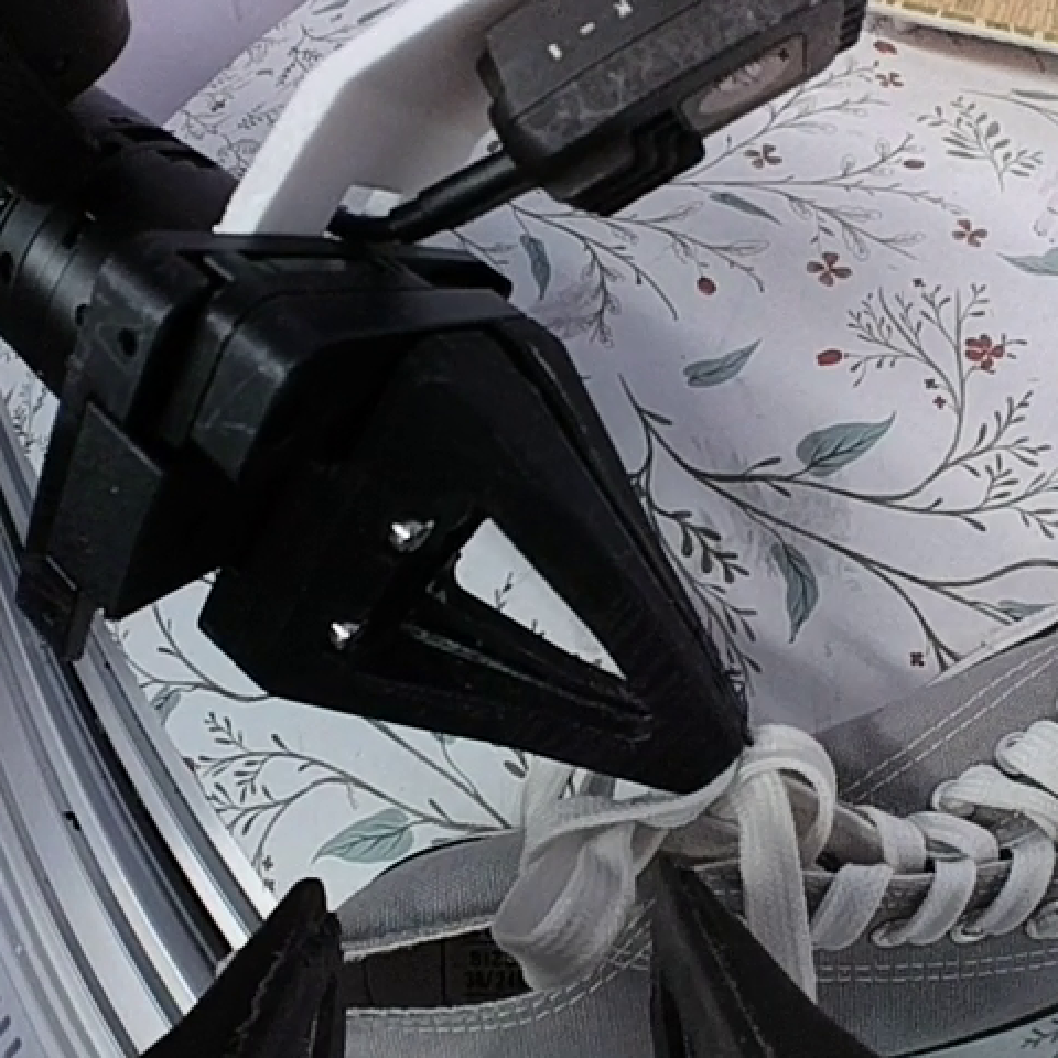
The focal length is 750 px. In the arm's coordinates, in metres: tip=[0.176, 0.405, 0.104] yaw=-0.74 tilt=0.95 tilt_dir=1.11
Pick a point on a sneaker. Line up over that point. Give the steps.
Sneaker: pixel (955, 865)
Spot straight below the gripper: (539, 902)
Gap right in the picture ≈ 0.069 m
Gap up in the picture ≈ -0.002 m
Picture right, in the arm's axes = (cos(yaw), sin(yaw)) = (cos(-0.74), sin(-0.74)) = (0.738, -0.674)
Picture up, in the arm's axes = (-sin(yaw), cos(yaw)) = (0.674, 0.738)
Move = gap right × picture right + gap up × picture up = 0.069 × (0.738, -0.674) + (-0.002) × (0.674, 0.738) = (0.050, -0.048) m
Target = tip + move = (0.176, 0.405) + (0.050, -0.048) = (0.226, 0.357) m
Distance to move = √(0.050² + (-0.048)²) = 0.069 m
Lined up before moving (within 0.02 m)? 0.069 ≥ 0.02, so no
